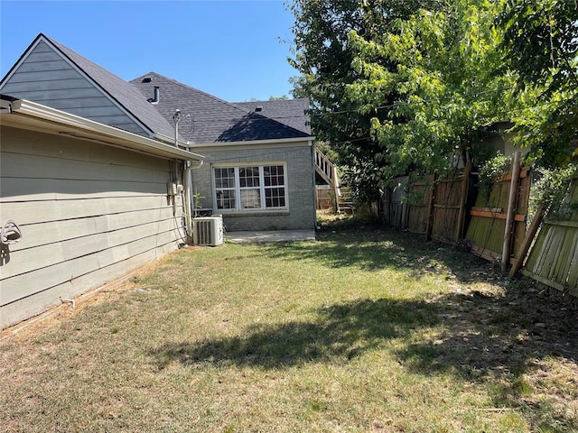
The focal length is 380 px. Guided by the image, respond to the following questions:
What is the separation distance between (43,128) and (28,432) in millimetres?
3761

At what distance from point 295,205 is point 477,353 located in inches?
384

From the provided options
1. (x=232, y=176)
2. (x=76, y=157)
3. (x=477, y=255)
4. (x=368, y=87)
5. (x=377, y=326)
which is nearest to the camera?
(x=377, y=326)

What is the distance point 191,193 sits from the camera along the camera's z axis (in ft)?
40.2

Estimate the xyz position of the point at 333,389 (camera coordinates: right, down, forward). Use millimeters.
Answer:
(341, 1319, 2902)

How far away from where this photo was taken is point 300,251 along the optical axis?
9.09m

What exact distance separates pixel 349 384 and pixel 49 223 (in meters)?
4.36

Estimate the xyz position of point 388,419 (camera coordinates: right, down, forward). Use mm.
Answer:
(662, 1345, 2525)

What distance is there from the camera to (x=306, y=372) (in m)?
3.18

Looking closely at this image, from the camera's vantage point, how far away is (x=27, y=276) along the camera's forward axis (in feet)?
15.2

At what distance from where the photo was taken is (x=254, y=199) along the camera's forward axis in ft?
43.4

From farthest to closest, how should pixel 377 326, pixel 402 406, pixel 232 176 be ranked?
pixel 232 176 → pixel 377 326 → pixel 402 406

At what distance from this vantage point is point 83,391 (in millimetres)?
2977

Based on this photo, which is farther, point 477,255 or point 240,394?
point 477,255

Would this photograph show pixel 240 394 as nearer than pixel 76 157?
Yes

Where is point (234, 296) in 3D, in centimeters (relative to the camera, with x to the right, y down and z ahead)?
(-79, 115, 548)

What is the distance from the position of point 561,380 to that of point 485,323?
1272 mm

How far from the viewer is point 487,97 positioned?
24.3 feet

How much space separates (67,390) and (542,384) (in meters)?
3.65

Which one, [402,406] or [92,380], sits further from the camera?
[92,380]

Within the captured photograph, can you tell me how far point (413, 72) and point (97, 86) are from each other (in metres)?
8.53

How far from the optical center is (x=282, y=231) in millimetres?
12766

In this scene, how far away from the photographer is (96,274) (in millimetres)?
6074
